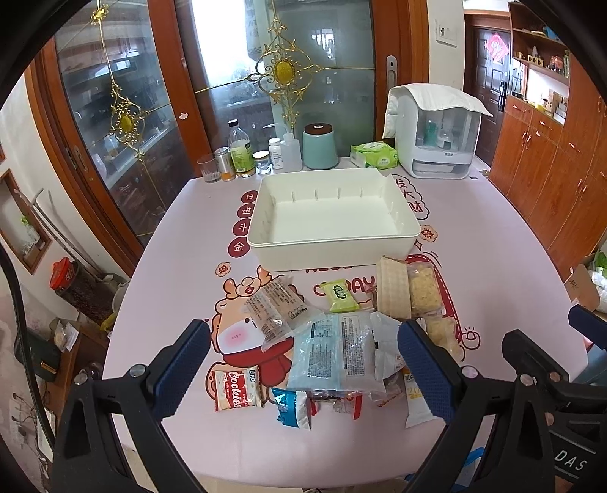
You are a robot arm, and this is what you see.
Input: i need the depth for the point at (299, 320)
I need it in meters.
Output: around 0.346 m
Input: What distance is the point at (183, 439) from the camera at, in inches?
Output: around 10.0 in
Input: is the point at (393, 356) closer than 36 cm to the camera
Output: yes
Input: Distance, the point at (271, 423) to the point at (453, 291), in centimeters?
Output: around 39.8 cm
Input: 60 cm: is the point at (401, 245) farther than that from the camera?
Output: no
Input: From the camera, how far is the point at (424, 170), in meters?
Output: around 0.620 m
